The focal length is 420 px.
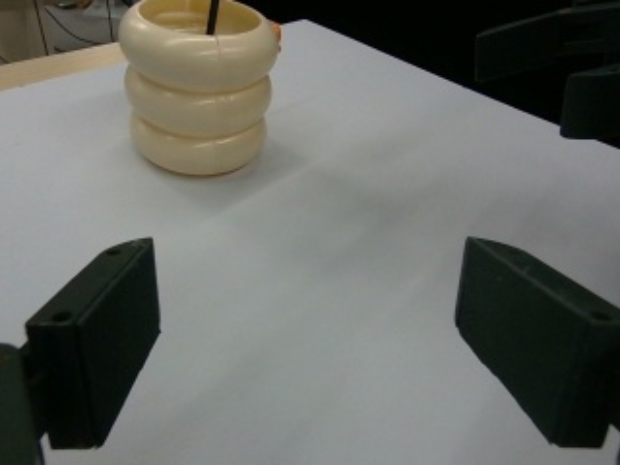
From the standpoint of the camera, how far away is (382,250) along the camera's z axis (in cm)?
28.4

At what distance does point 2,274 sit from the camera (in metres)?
0.211

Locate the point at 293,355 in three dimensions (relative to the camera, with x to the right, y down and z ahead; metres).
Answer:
(-0.009, 0.062, 0.214)

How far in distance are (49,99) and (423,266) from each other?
0.332m

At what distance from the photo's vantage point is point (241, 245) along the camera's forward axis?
10.33 inches

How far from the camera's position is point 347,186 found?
1.086 ft

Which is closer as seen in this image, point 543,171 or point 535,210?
point 535,210

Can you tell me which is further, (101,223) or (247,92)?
(247,92)

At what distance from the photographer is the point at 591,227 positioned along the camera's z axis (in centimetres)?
35.1

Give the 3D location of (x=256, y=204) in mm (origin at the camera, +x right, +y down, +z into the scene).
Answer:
(-38, -20, 295)

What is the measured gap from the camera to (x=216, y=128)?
0.273 metres

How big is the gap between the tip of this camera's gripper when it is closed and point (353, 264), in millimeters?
159

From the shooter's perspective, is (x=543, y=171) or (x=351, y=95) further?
(x=351, y=95)

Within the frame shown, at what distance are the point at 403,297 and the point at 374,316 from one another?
0.086 feet

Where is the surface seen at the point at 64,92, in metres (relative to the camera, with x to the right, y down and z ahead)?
(-0.219, -0.126, 0.357)

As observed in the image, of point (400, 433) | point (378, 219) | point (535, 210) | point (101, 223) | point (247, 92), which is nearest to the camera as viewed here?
point (400, 433)

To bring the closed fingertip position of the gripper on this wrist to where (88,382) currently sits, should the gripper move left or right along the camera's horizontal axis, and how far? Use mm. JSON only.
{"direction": "left", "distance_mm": 35}

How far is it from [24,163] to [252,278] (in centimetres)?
18.6

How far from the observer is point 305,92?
0.441 m

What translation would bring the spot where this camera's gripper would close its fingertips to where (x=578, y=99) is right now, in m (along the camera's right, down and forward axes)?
(0.091, -0.053, 0.036)

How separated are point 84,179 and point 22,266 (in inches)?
3.24

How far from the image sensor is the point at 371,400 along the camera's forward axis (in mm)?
205

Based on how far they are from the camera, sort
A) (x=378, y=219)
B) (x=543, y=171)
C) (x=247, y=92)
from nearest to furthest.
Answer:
(x=247, y=92) < (x=378, y=219) < (x=543, y=171)

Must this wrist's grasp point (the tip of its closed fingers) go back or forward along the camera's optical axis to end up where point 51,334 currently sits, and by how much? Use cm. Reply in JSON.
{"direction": "back", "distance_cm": 5.2}

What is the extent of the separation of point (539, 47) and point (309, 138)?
0.193 meters

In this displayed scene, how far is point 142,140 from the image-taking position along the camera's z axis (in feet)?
0.945

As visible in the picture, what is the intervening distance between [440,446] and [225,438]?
0.098 m
